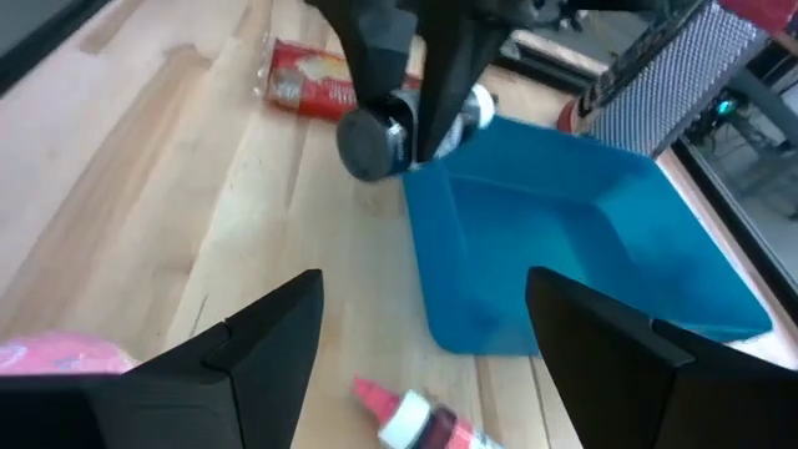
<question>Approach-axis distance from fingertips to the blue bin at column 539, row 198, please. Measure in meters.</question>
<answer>0.287 m more.</answer>
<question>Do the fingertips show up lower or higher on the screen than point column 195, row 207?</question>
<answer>In the camera image, the fingertips appear lower than point column 195, row 207.</answer>
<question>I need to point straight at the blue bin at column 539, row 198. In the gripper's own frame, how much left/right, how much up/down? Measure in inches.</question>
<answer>To line the gripper up with the blue bin at column 539, row 198 in its own frame, it should move 5.0 in to the right and 2.5 in down.</answer>
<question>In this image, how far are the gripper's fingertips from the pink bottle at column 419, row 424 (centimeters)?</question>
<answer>It measures 11.2 cm.</answer>
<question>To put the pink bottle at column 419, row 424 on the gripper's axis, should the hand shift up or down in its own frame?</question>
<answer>In the end effector's frame, the vertical direction toward the pink bottle at column 419, row 424 is down.</answer>
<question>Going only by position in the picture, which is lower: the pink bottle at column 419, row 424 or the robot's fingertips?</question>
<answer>In the picture, the pink bottle at column 419, row 424 appears lower than the robot's fingertips.</answer>
